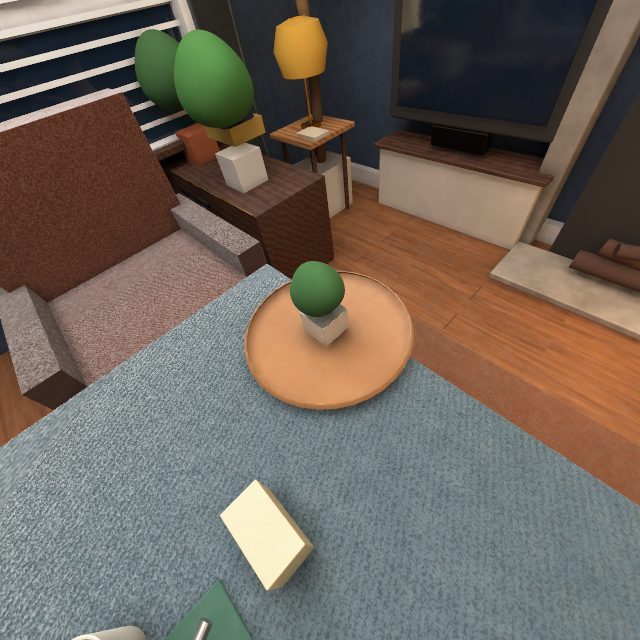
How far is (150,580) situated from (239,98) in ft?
5.501

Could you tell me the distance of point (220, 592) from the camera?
46.0 centimetres

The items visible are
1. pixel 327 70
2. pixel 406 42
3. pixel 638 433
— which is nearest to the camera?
pixel 638 433

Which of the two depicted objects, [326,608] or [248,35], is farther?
[248,35]

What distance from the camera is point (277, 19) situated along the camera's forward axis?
213.9 cm

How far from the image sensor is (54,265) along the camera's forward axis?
136.2 cm

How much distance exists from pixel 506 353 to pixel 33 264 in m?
2.247

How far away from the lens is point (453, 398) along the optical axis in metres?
0.612

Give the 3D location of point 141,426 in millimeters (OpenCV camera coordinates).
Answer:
(-397, 237, 663)

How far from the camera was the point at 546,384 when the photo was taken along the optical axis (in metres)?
1.384

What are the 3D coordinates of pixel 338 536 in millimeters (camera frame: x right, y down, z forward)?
(31, 357, 492)

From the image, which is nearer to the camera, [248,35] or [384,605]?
[384,605]

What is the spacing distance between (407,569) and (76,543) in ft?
1.890

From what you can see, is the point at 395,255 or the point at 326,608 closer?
the point at 326,608

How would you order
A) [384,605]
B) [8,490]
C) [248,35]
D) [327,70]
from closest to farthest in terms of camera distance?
[384,605]
[8,490]
[248,35]
[327,70]

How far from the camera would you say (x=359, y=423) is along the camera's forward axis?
60.4 cm

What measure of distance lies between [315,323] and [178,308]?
33.32 inches

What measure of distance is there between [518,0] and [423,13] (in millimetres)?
471

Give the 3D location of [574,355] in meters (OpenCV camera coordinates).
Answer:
(1.242, 0.173, 1.455)

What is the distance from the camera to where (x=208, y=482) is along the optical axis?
571 mm

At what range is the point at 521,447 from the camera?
539mm

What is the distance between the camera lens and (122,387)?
2.414ft

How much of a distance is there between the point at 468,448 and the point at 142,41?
90.99 inches
